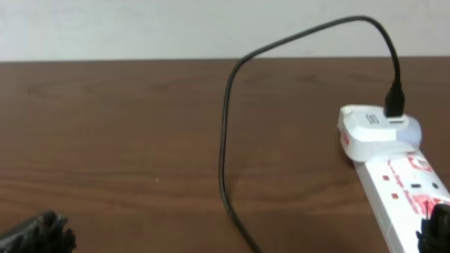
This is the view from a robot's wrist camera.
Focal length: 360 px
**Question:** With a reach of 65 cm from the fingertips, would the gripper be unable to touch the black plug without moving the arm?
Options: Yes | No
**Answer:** No

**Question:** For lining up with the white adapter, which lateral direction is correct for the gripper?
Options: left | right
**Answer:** right

